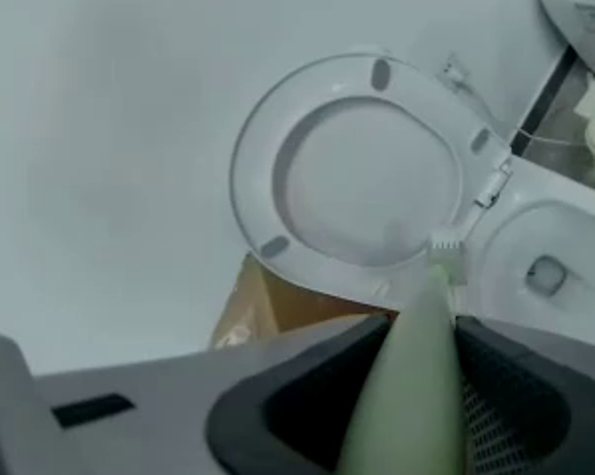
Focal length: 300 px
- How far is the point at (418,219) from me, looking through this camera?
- ~18.1 inches
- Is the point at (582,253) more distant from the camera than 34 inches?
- no
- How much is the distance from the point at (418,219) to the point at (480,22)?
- ~21.1 inches
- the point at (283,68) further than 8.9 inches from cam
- yes
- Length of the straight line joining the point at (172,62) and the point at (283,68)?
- ~7.7 inches
